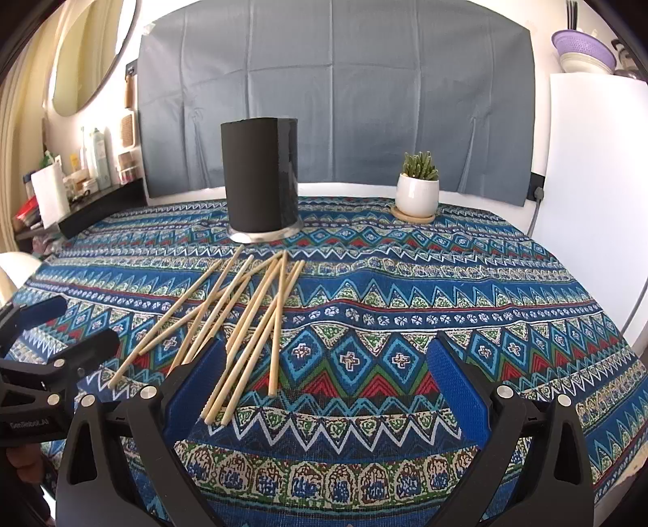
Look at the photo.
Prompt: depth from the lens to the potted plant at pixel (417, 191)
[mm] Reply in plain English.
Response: 377 mm, roughly.

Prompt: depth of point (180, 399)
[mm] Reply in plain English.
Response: 64 mm, roughly.

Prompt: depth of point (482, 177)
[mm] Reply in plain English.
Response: 547 mm, roughly.

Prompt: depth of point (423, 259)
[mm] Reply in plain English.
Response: 292 mm, roughly.

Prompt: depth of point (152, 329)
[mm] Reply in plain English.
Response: 174 mm, roughly.

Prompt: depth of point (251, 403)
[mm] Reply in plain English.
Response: 133 mm, roughly.

